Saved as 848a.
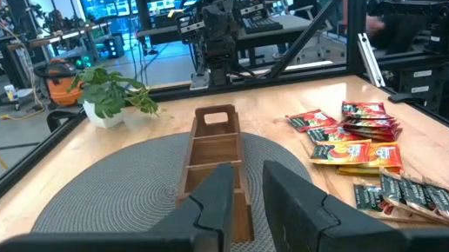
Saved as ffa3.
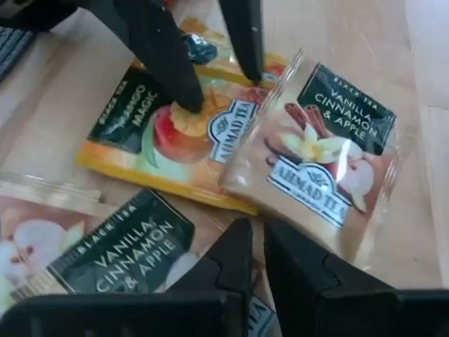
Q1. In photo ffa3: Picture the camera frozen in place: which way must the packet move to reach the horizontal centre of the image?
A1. left

